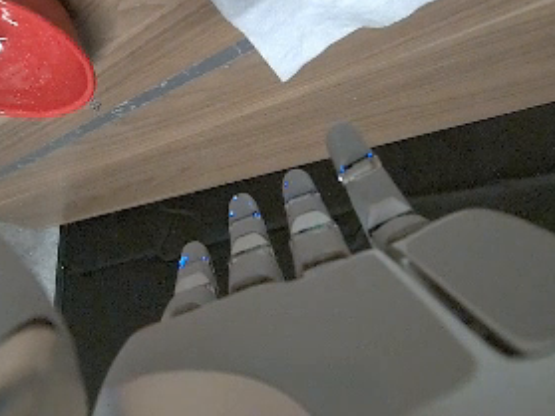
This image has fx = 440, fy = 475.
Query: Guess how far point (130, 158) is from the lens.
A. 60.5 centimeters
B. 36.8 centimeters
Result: A
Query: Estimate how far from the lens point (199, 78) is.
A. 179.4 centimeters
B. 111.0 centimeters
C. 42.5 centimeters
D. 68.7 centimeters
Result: C
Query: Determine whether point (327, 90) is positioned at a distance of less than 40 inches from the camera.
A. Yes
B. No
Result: A
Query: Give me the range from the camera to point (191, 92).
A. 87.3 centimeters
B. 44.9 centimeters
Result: B
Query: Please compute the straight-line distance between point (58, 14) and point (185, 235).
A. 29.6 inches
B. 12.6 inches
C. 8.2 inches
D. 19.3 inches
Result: D
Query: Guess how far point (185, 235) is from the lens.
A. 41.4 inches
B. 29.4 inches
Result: B
